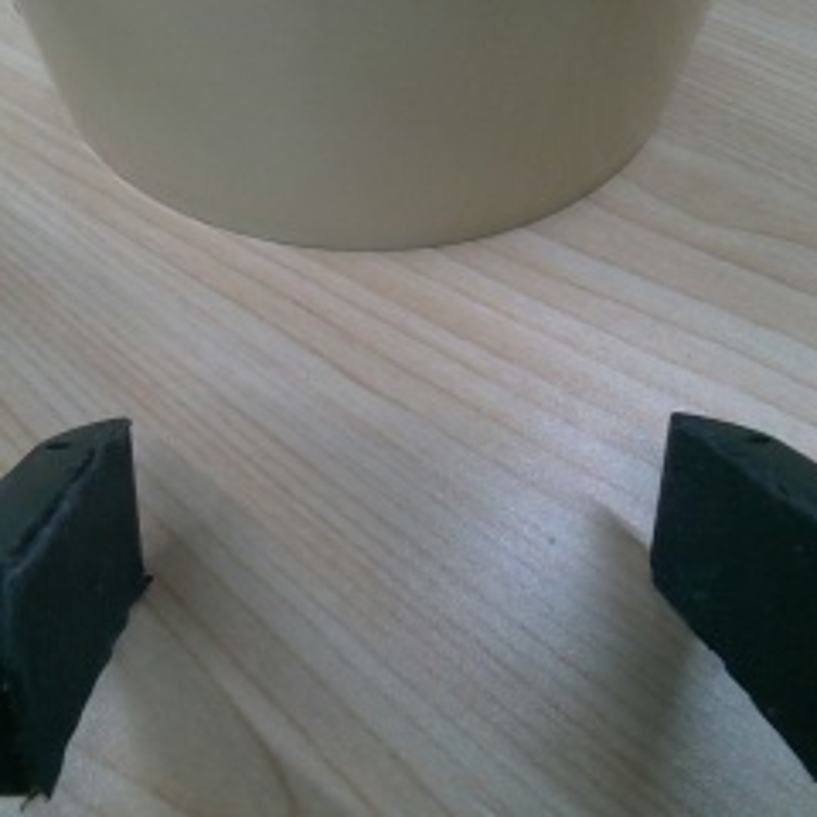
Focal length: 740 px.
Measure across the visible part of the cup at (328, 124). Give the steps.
True size ≈ 10.7 cm
Endpoints: (79, 124), (655, 124)
Size in the image = 655 - 79 = 576 px
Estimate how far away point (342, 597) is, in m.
0.101
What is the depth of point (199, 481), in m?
0.110
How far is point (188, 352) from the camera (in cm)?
12.1
